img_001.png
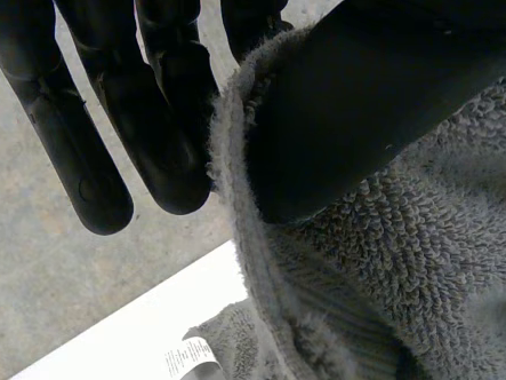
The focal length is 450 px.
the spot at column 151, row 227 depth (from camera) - 0.64 meters
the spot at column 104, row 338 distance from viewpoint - 0.55 meters
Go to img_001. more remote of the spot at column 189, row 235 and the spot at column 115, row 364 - the spot at column 189, row 235
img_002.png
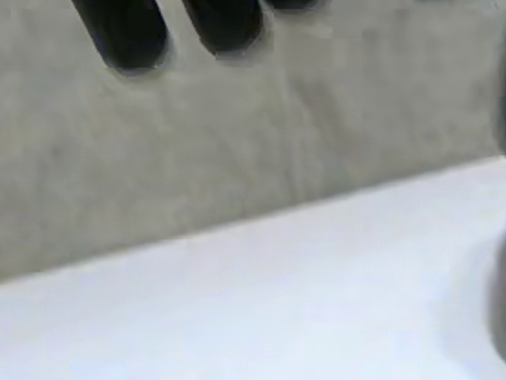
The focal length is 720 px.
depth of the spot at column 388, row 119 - 0.71 meters
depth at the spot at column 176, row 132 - 0.67 meters
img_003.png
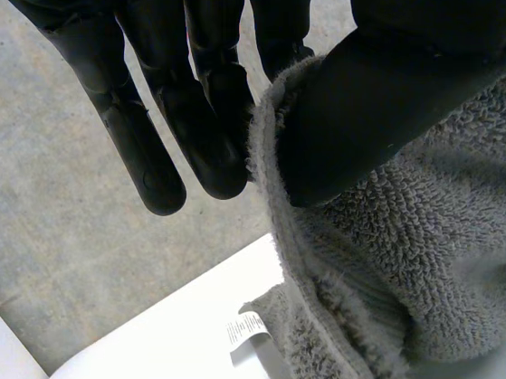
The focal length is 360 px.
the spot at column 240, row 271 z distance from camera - 0.57 meters
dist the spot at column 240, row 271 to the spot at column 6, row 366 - 0.36 meters
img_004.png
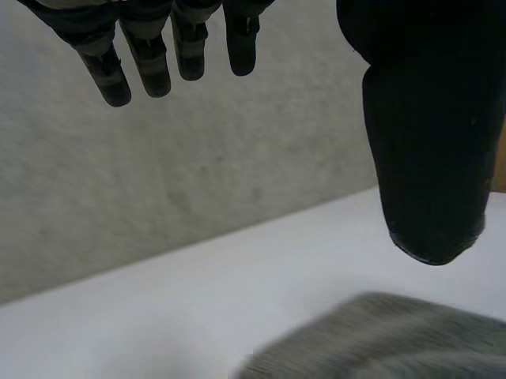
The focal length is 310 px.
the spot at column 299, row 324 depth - 0.36 meters
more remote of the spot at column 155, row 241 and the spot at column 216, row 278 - the spot at column 155, row 241
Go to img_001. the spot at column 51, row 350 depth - 0.60 meters
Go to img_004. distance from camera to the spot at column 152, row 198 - 0.62 meters
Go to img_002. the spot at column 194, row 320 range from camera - 0.52 meters
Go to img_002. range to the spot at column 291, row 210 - 0.70 meters
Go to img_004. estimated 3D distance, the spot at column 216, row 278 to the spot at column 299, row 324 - 0.18 meters
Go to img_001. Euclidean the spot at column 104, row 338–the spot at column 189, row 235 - 0.19 meters
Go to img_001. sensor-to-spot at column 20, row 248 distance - 0.59 meters
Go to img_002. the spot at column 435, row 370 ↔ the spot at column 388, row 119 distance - 0.37 meters
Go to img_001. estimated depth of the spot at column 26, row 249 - 0.59 meters
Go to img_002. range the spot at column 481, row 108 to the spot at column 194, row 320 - 0.39 meters
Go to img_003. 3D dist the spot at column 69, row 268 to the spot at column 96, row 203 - 0.12 meters
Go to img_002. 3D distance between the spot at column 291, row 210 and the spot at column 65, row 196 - 0.20 meters
